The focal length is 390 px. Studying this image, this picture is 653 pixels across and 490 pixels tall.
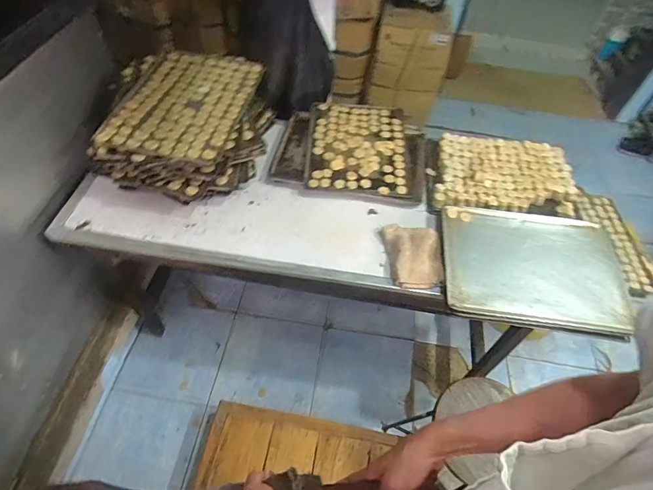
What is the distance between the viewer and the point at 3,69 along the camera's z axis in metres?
0.704

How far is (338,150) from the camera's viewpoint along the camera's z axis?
1.287 metres

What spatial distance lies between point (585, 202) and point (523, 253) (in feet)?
2.228

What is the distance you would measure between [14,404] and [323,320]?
1145mm

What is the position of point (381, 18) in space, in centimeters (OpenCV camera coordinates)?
(31.7, -129.2, 221.7)

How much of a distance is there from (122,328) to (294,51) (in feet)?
4.068

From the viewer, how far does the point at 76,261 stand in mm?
1360

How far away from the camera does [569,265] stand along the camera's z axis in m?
1.045

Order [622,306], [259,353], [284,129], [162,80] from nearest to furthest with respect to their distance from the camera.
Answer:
[622,306], [162,80], [284,129], [259,353]

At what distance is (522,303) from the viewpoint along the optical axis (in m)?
0.953

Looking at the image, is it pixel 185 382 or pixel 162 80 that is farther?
pixel 185 382

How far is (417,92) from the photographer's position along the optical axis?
8.455ft

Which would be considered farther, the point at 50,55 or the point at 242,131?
the point at 50,55

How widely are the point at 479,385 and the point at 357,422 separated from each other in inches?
24.78

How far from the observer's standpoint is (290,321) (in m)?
1.756

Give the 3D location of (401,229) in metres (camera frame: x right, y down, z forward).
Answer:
(0.210, -0.044, 1.091)

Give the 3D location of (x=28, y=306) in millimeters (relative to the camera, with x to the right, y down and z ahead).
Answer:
(-1006, 209, 1316)

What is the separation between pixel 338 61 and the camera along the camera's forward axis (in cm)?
238.0

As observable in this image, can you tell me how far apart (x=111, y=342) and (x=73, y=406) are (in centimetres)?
24.2

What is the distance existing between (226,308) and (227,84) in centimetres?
100.9

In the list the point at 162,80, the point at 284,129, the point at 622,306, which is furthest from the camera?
the point at 284,129

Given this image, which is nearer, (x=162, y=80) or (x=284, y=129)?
(x=162, y=80)

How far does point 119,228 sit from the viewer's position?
1105 mm
